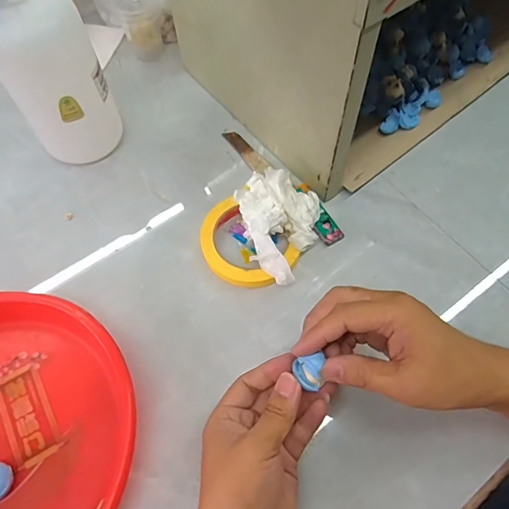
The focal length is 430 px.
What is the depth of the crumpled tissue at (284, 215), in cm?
44.7
